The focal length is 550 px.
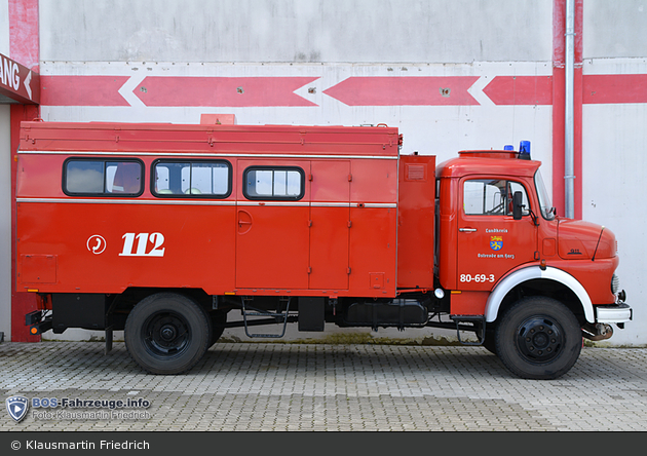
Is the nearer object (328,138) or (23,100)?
(328,138)

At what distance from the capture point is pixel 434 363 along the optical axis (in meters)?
8.31

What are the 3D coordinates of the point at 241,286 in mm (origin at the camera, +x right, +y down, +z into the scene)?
(-1067, 758, 7137)

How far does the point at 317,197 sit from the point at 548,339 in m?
3.53

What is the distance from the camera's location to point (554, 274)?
7.04m

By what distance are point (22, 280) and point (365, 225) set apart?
4.52 m

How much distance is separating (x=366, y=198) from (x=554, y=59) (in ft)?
16.8

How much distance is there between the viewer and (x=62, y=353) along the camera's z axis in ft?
28.4

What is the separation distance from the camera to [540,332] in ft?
23.3

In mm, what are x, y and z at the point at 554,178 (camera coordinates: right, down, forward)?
(4066, -878, 9633)

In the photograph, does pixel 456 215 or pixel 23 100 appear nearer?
pixel 456 215

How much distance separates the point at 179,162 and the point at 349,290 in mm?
2777

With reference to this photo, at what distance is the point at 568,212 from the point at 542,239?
8.91 ft

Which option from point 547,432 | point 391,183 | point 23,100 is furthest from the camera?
point 23,100

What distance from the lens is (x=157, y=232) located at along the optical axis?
279 inches

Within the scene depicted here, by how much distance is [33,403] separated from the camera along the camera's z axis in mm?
6035

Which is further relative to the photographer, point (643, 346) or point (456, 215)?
point (643, 346)

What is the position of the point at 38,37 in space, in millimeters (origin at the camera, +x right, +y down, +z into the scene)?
(-5075, -3392, 9727)

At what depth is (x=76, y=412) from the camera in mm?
5691

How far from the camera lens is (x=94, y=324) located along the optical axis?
23.7 ft

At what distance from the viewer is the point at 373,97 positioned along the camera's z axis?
9.77 m

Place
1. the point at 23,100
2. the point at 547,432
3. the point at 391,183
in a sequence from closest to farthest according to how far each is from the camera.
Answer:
the point at 547,432
the point at 391,183
the point at 23,100

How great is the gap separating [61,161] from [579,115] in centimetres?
836
